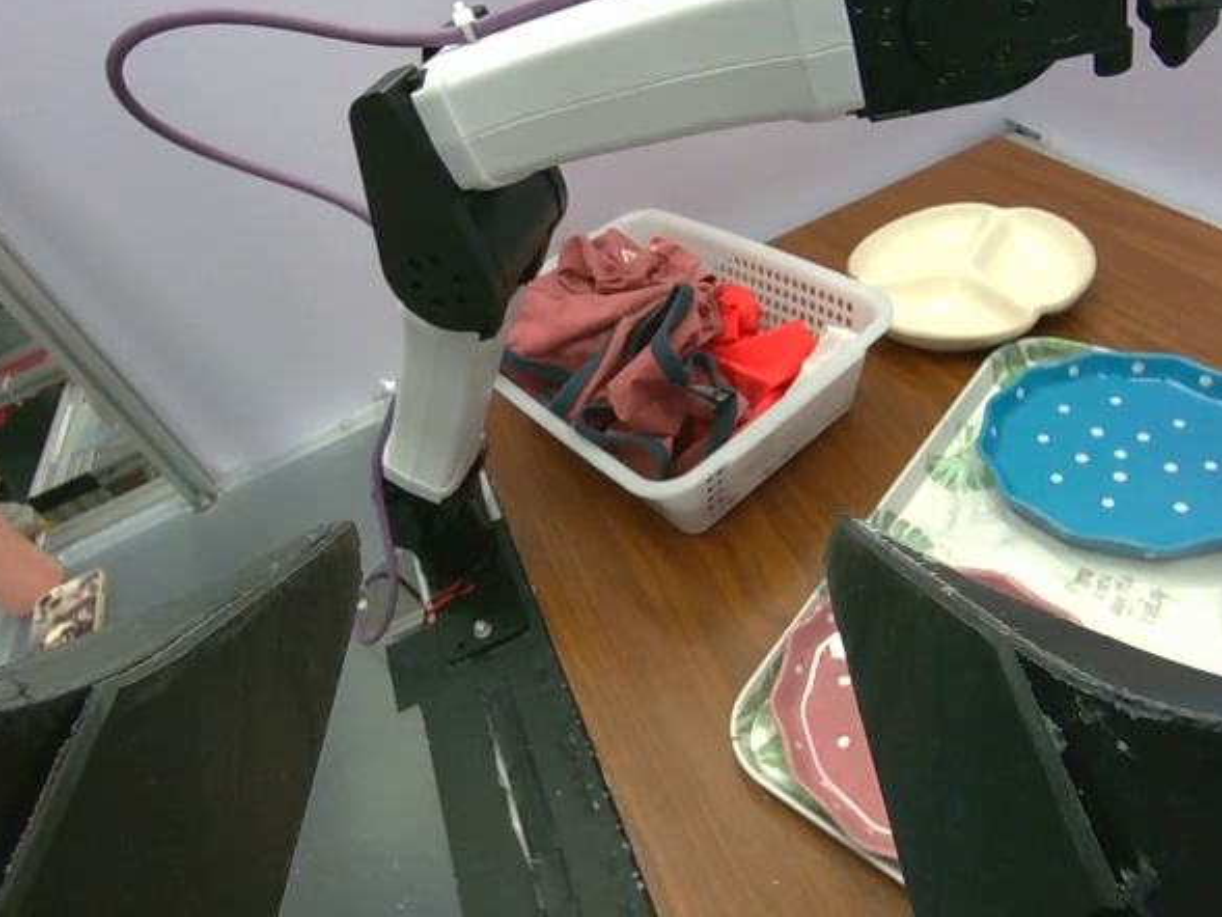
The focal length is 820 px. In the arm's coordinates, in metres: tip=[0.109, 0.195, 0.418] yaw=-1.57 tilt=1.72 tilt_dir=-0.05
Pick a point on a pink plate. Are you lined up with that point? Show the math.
Pink plate: pixel (816, 710)
Going straight down, the gripper lands: below the image
Error right in the image ≈ 0.023 m
Error up in the image ≈ 0.171 m
Image right, in the arm's axes = (cos(yaw), sin(yaw)) = (cos(-1.57), sin(-1.57)) = (0.001, -1.000)
Image up, in the arm's axes = (-sin(yaw), cos(yaw)) = (1.000, 0.001)
Move = error right × image right + error up × image up = 0.023 × (0.001, -1.000) + 0.171 × (1.000, 0.001) = (0.171, -0.023) m
New position = tip + move = (0.109, 0.195) + (0.171, -0.023) = (0.280, 0.172) m
Length of the move = √(0.171² + (-0.023)²) = 0.173 m
Lined up (within 0.02 m)? 0.173 ≥ 0.02, so no
